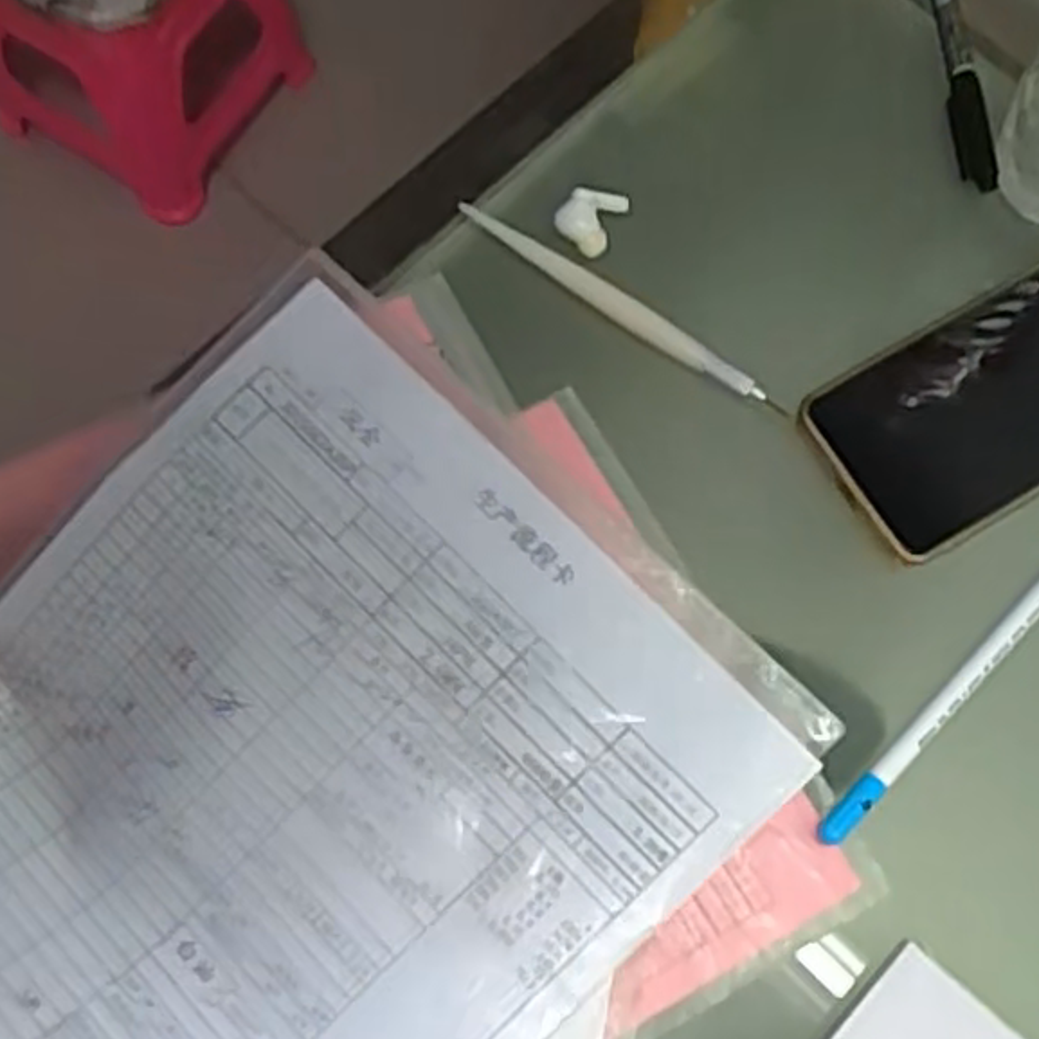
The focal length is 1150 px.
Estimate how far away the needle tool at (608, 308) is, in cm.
44.1
